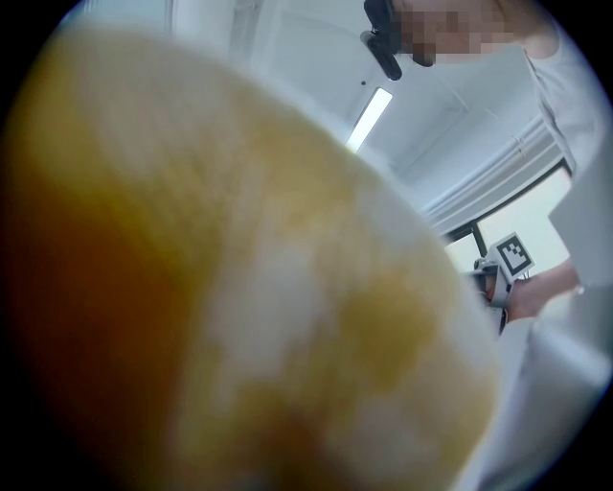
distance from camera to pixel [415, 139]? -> 1.97 metres
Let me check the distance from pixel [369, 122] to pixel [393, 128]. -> 1.22 metres
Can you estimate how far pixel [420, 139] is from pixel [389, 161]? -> 0.77 metres
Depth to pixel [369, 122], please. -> 1.31 metres
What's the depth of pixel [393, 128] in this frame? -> 1.96 metres
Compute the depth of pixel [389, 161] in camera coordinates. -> 2.34 metres
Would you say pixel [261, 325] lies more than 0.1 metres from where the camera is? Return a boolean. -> False
